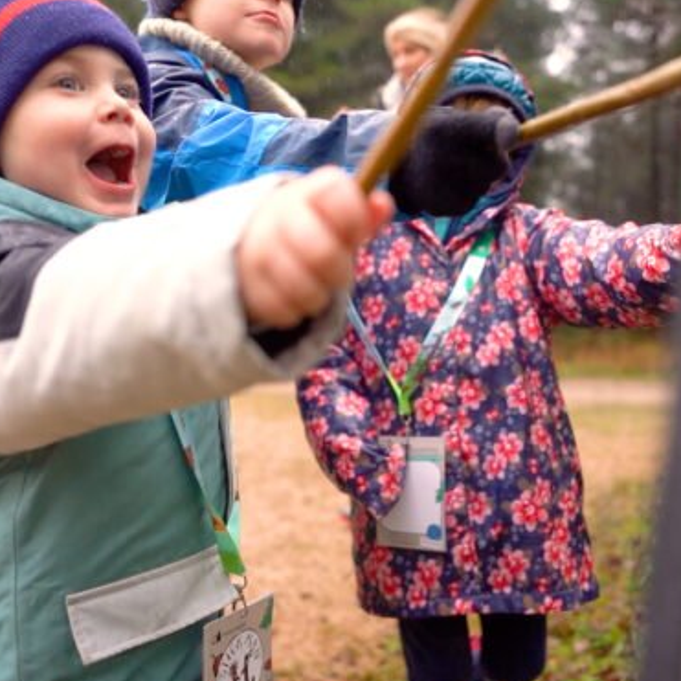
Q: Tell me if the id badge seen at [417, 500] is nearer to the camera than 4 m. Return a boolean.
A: true
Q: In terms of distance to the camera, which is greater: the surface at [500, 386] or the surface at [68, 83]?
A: the surface at [500, 386]
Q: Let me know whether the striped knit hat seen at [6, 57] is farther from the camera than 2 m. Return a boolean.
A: false
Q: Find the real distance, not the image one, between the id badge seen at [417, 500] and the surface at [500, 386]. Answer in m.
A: about 0.17 m
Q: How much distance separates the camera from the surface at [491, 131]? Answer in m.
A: about 1.19 m
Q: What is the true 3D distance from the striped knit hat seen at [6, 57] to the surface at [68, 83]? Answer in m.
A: about 0.06 m
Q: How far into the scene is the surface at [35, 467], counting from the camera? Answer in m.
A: about 1.23 m
